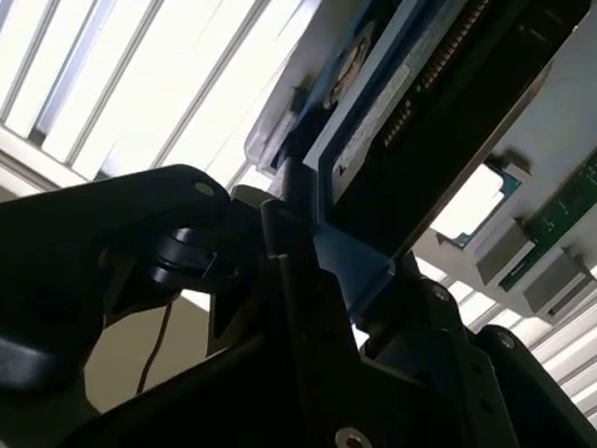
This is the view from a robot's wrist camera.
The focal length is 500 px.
Give me the depth of the spot at (575, 318).
a) 306 mm b) 521 mm c) 179 mm d) 105 mm
a
From the camera, how far is the spot at (354, 256)?
a) 124 mm b) 74 mm
a
How much distance separates the camera from the spot at (290, 42)?
a) 51 mm b) 111 mm c) 242 mm d) 526 mm
c
How much distance separates the camera from the spot at (325, 315)?
a) 50 mm b) 87 mm c) 150 mm d) 258 mm
b
Depth estimate for the spot at (23, 301), please.
a) 111 mm b) 69 mm
b
Depth estimate for the spot at (3, 270), please.
a) 72 mm b) 34 mm c) 156 mm
a
